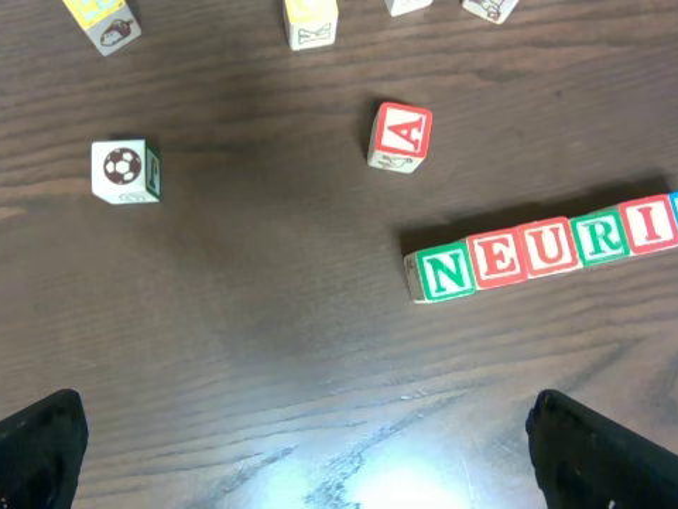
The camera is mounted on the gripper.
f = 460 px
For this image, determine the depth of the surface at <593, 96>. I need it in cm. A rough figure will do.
31 cm
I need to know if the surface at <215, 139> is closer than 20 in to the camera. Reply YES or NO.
YES
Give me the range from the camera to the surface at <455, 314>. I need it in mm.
286 mm
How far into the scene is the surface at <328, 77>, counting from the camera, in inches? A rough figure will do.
12 in
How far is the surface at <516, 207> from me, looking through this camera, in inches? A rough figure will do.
12 in
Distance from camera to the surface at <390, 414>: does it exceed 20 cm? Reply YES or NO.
YES
